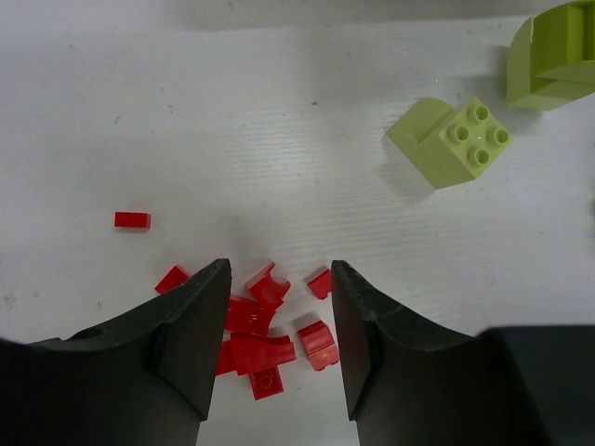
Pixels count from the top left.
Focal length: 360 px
Using depth, how far is the point at (111, 161) from the point at (27, 29) in cm? Number only.

8.0

how much deeper in the frame is the point at (523, 242) than the point at (495, 148)
In cm, please. Number only.

4.5

Next, the distance between the point at (523, 242) and the point at (153, 415). In cm, please. Number only.

23.8

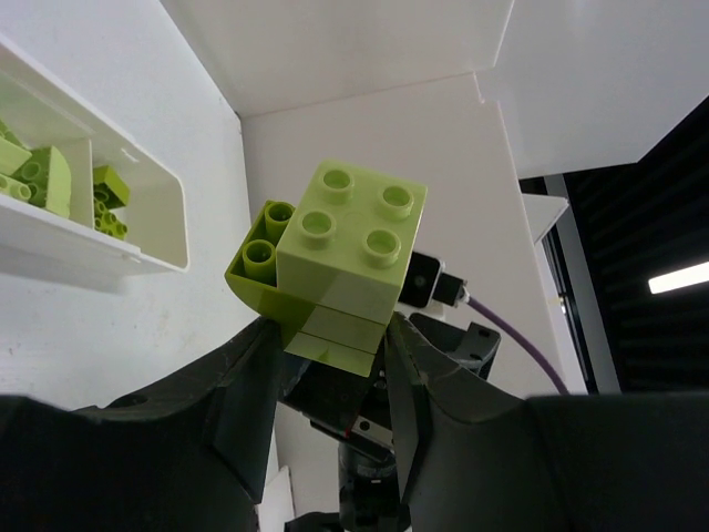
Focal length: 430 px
Using depth, how far is the point at (139, 324) from the point at (222, 111) in cm? Number only.

50.8

how much deeper in the frame is the point at (175, 40) than the point at (213, 512)
In cm, please. Number only.

55.1

Next, the distance between the point at (404, 121) and the point at (175, 40). In cm, please. Number only.

46.0

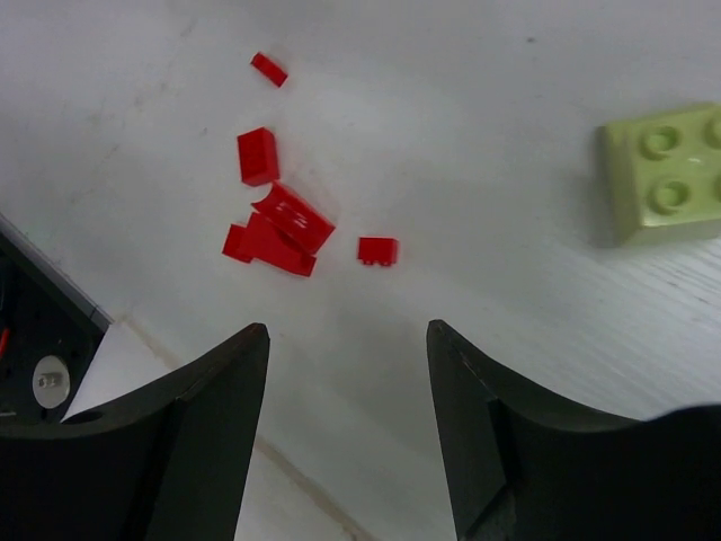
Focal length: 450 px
Using depth, how far is the point at (607, 276) from the point at (602, 144) in cm? Number only.

4.9

how much deeper in the frame is the point at (59, 30) than the point at (602, 144)
In cm, please. Number only.

12.4

Next, the distance between the point at (59, 30) and the point at (447, 262). In cm, please. Number only.

30.0

